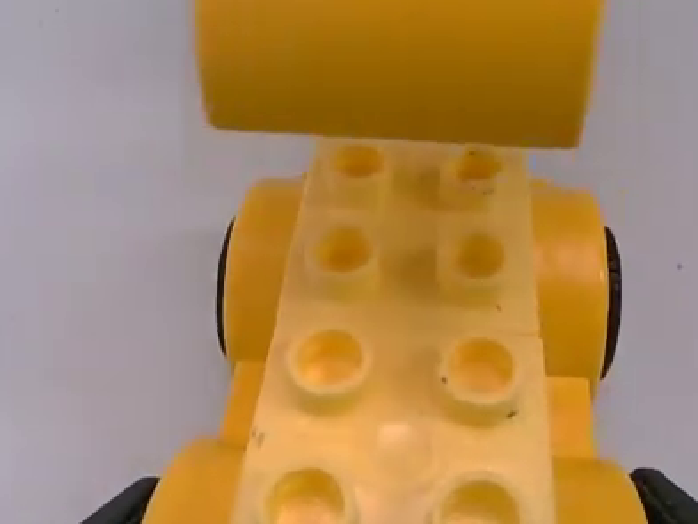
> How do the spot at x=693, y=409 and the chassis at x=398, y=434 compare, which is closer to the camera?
The chassis at x=398, y=434
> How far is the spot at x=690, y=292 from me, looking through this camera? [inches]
5.2 inches
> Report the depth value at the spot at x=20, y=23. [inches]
8.2 inches
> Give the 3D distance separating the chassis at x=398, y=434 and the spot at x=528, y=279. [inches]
1.1 inches
